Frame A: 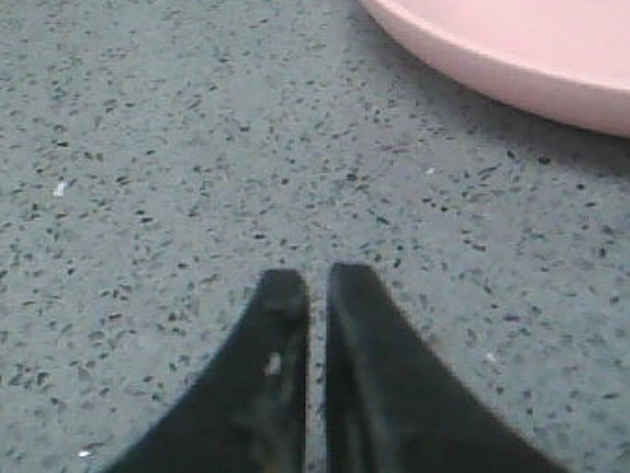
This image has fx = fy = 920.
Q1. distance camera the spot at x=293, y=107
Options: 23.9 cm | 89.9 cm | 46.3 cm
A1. 23.9 cm

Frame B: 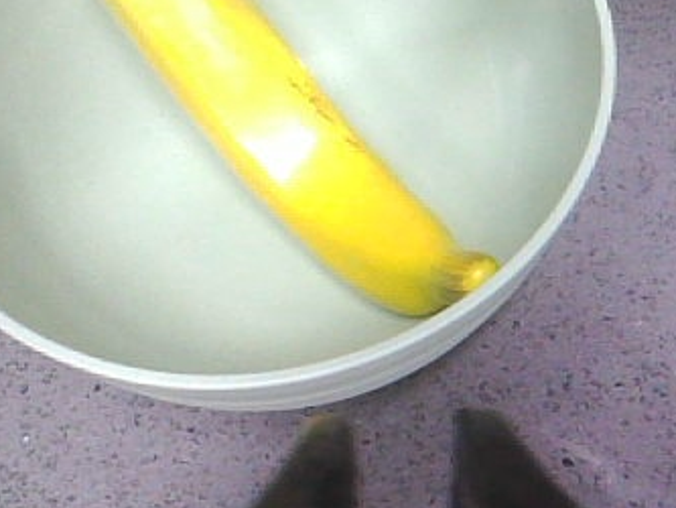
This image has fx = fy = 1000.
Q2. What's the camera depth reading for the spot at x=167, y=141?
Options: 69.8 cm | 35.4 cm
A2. 35.4 cm

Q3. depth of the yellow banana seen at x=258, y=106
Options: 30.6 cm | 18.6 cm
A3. 30.6 cm

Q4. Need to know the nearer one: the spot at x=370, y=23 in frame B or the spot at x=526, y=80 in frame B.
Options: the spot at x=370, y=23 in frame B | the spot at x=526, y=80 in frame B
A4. the spot at x=526, y=80 in frame B

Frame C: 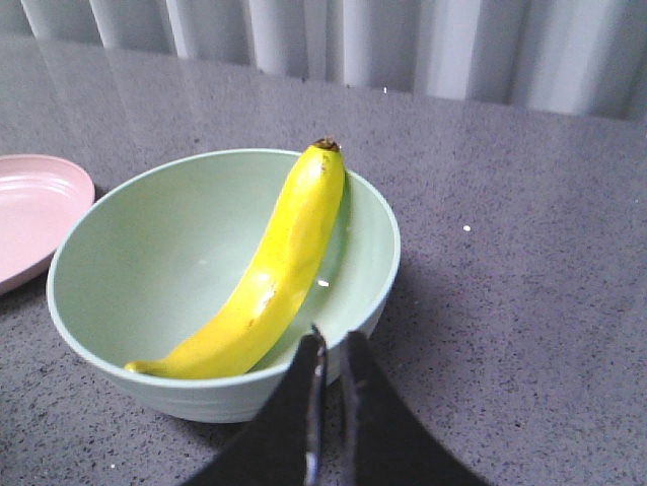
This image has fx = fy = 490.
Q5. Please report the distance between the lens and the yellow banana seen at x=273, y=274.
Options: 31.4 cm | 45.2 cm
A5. 31.4 cm

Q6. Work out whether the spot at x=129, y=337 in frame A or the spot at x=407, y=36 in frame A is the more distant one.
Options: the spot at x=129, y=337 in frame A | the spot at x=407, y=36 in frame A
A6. the spot at x=407, y=36 in frame A

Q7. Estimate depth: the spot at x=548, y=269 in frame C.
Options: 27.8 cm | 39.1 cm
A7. 39.1 cm

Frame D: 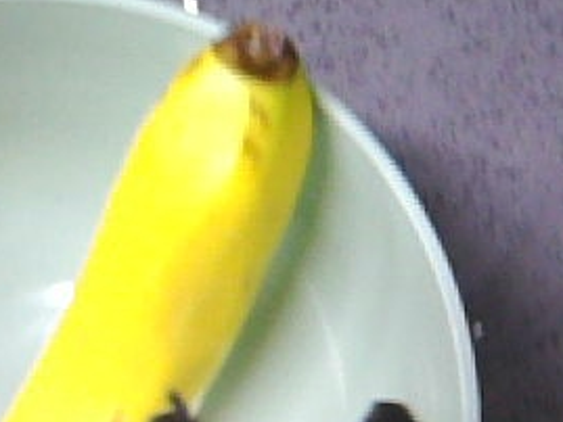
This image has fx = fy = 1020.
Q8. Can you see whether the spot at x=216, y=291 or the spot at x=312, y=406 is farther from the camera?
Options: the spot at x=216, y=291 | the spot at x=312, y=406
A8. the spot at x=312, y=406

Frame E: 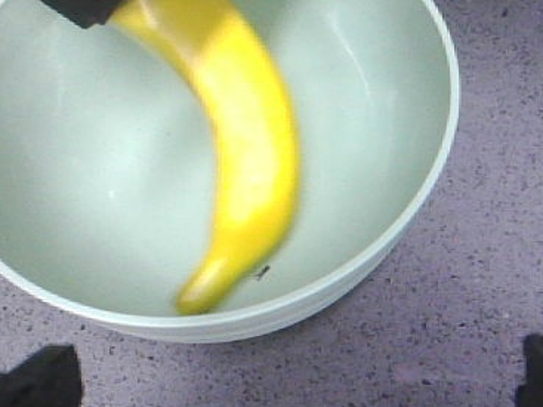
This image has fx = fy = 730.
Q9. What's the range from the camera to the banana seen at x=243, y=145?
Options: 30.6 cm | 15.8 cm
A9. 30.6 cm

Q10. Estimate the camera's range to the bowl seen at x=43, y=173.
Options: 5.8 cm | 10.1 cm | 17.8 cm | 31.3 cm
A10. 31.3 cm

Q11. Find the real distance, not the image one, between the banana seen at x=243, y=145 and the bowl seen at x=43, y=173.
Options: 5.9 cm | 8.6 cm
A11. 8.6 cm

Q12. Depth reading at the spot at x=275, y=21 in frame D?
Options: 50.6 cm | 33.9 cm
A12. 33.9 cm

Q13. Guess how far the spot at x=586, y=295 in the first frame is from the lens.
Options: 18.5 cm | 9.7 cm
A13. 18.5 cm

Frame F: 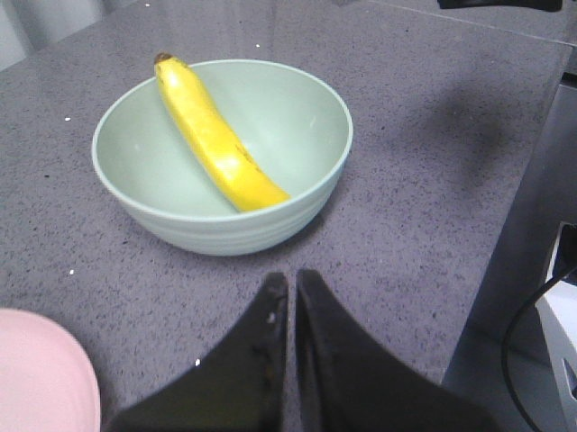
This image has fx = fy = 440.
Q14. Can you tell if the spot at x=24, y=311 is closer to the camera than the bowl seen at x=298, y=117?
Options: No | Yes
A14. Yes

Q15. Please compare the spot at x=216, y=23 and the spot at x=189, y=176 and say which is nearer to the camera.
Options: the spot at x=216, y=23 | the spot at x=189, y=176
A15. the spot at x=189, y=176

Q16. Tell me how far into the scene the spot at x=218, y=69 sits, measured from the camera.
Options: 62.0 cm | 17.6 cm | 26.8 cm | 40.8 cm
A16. 40.8 cm

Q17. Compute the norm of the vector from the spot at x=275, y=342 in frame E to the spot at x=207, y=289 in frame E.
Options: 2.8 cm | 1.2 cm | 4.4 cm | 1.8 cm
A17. 4.4 cm

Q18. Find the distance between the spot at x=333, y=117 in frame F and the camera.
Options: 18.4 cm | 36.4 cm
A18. 36.4 cm

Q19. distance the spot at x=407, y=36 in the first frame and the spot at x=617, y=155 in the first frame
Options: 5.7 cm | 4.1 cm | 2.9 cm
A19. 5.7 cm

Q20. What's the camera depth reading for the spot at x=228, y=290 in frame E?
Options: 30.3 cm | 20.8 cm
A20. 30.3 cm

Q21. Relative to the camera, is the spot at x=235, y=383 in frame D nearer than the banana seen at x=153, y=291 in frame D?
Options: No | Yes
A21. No

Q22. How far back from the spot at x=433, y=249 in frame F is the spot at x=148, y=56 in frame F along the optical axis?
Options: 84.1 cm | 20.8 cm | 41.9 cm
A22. 20.8 cm

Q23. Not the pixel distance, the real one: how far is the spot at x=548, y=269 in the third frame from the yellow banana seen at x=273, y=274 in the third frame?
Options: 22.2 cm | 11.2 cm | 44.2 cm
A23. 22.2 cm

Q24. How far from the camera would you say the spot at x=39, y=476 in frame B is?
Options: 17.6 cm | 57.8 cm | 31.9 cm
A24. 31.9 cm

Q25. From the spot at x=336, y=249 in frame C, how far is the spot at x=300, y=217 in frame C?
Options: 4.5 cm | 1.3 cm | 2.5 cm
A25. 4.5 cm

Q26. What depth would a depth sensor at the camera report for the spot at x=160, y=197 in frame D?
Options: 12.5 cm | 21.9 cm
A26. 21.9 cm

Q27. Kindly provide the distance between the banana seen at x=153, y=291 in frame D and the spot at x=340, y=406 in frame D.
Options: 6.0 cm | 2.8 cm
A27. 6.0 cm

